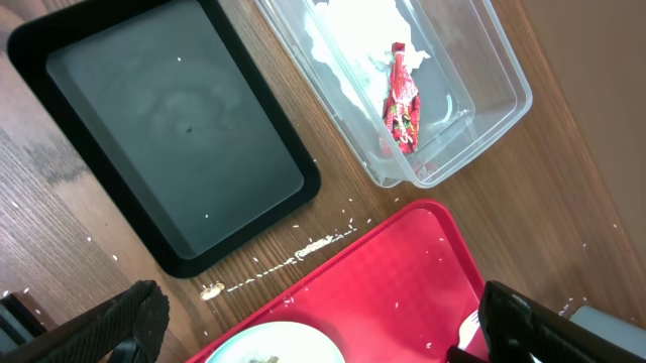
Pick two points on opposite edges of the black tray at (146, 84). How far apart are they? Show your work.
True size ≈ 20.2 cm
Edges: (88, 164), (249, 57)
Apparent size = √((249 − 88)² + (164 − 57)²) = 193 px
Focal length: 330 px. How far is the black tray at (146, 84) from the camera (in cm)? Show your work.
Depth = focal length × true size ÷ apparent size = 330 × 20.2 ÷ 193 = 34.5 cm
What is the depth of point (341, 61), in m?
0.36
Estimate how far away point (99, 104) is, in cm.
33.3
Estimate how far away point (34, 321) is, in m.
0.32
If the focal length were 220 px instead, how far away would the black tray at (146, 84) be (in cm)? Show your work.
Depth = focal length × true size ÷ apparent size = 220 × 20.2 ÷ 193 = 23.0 cm
